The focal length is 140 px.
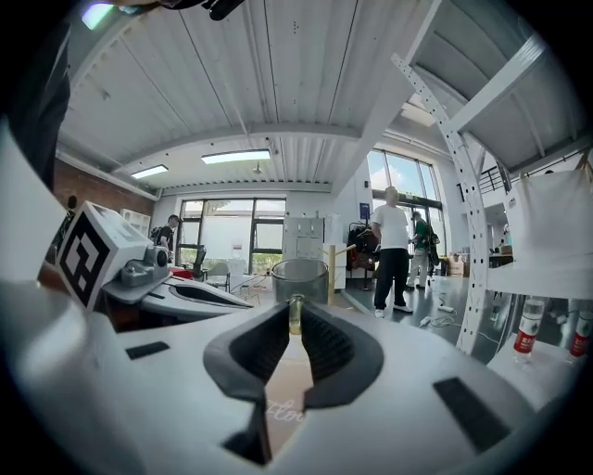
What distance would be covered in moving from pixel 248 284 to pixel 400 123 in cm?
706.6

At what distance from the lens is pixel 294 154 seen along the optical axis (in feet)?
8.157

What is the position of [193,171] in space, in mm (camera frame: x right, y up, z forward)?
(-2544, 1606, 2856)

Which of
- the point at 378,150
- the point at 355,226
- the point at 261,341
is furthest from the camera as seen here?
the point at 378,150

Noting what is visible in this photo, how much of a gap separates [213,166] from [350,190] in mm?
3600

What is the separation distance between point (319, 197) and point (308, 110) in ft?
7.636

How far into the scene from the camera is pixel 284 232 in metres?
3.106

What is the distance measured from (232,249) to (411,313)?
3.588 m

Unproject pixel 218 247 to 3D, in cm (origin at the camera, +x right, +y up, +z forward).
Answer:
(-223.2, -33.9, 375.3)

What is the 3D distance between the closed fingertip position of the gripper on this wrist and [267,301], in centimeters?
299.7

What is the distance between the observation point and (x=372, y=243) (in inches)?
109.44

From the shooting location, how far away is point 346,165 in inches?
94.19

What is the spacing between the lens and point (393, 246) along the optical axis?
4.805 feet

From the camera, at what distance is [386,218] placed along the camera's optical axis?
1.555 meters

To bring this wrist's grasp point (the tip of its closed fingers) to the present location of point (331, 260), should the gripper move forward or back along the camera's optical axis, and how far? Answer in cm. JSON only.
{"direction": "forward", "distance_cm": 31.8}

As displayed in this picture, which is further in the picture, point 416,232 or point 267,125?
point 416,232

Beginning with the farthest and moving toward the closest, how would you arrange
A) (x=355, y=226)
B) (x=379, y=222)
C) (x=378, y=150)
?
(x=378, y=150)
(x=355, y=226)
(x=379, y=222)

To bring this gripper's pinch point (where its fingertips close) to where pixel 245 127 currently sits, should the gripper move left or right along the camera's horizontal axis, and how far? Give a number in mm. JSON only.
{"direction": "left", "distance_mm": 669}

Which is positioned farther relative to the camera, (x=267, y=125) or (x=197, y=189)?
(x=197, y=189)

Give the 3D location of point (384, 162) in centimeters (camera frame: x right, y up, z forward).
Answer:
(317.2, 259.8, 417.7)

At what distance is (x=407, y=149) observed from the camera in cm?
392.9

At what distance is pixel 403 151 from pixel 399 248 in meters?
5.231

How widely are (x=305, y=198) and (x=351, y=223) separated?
139.0 centimetres

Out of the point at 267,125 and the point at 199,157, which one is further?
the point at 199,157

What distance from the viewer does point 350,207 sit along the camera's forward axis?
3651mm

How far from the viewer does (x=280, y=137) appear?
2052 mm

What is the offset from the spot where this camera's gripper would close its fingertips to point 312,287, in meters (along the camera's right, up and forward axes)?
(0.022, 0.009, 0.007)
